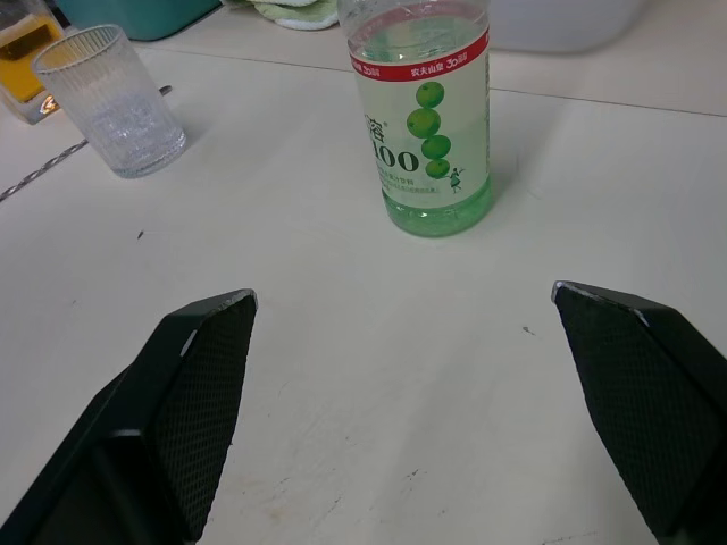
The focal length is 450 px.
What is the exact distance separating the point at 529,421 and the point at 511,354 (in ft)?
0.10

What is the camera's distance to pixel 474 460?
0.579ft

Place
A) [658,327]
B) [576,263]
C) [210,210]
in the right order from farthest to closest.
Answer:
[210,210] > [576,263] > [658,327]

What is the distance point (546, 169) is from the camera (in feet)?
0.88

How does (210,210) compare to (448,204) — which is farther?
(210,210)

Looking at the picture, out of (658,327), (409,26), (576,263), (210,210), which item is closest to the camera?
(658,327)

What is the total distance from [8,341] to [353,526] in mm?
243

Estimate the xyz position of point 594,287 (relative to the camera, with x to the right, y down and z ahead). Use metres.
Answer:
(0.049, 0.004, 0.096)

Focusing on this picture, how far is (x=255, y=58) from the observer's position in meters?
0.46

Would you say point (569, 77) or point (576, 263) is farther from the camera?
point (569, 77)

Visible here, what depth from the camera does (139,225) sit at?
0.32m

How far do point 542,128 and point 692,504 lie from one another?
273 mm

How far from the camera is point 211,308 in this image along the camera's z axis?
0.08 m

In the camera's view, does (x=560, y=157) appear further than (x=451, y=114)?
Yes

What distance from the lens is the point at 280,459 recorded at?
0.632 feet

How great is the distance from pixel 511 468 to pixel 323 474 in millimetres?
76

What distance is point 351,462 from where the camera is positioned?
0.19 metres

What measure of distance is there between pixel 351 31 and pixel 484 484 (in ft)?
0.62

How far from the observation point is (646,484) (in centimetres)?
7.2

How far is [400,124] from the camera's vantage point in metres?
0.20

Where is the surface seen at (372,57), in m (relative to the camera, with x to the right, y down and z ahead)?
(0.003, -0.087, 0.183)

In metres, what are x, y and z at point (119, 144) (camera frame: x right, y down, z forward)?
(-0.188, -0.096, 0.337)

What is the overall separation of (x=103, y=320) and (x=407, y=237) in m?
0.19
